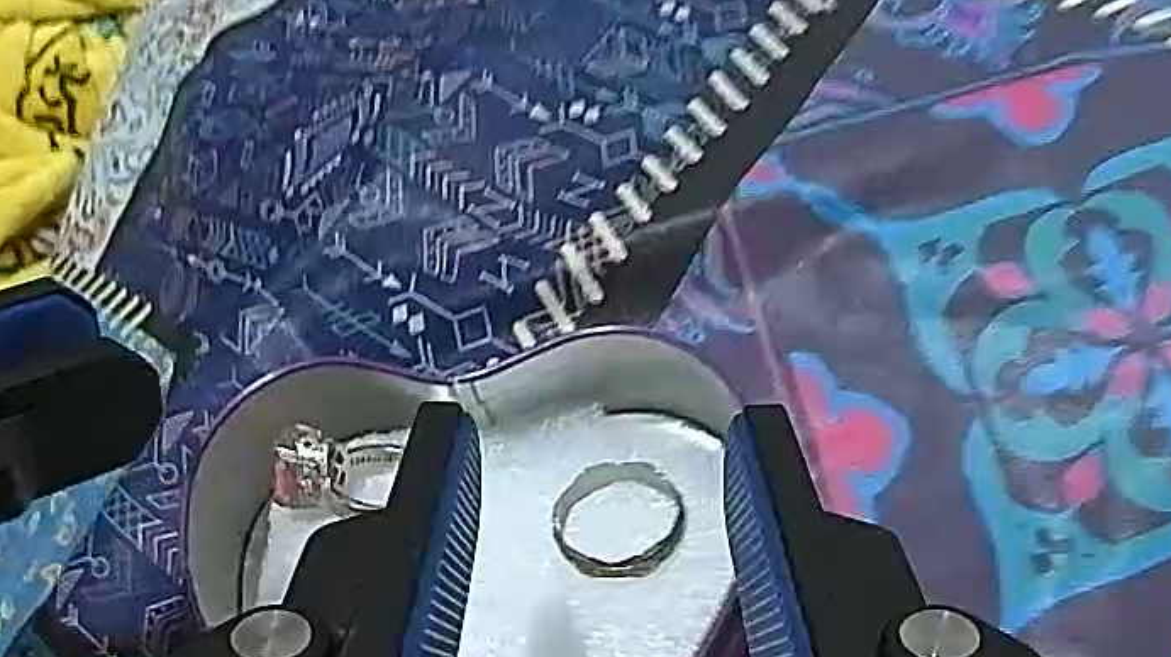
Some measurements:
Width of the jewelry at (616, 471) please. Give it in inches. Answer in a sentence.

To grasp the jewelry at (616, 471), the gripper must open about 0.9 in.

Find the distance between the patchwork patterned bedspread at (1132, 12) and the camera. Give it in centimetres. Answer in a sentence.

The distance from the camera to the patchwork patterned bedspread at (1132, 12) is 24.0 cm.

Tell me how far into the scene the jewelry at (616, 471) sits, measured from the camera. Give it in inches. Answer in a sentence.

The jewelry at (616, 471) sits 6.9 in from the camera.

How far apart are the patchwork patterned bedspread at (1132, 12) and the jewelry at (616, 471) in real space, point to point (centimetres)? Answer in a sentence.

The segment joining the patchwork patterned bedspread at (1132, 12) and the jewelry at (616, 471) has a length of 17.6 cm.

